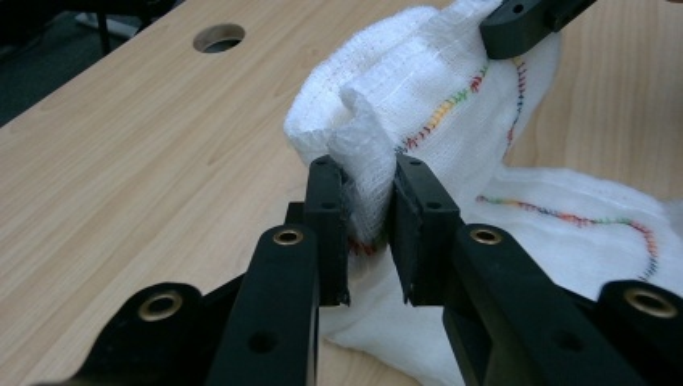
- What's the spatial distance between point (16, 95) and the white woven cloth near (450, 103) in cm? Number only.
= 185.3
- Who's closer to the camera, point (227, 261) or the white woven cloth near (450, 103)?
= white woven cloth near (450, 103)
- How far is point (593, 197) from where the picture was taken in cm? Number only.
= 20.0
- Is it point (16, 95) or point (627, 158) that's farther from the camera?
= point (16, 95)
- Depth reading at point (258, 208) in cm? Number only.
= 21.2
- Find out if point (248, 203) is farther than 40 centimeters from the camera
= Nope.
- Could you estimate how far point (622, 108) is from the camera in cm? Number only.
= 23.8
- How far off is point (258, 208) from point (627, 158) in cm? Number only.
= 22.9
